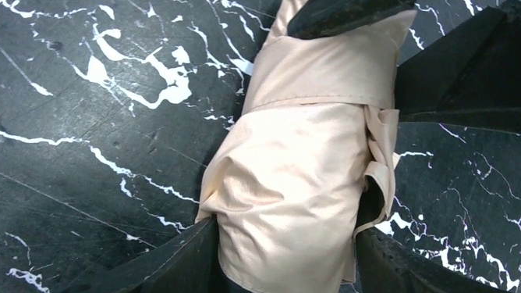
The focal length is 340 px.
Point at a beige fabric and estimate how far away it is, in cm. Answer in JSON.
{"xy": [309, 141], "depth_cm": 11.3}
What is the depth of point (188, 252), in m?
0.108
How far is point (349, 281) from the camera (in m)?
0.138
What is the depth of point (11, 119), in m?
0.116
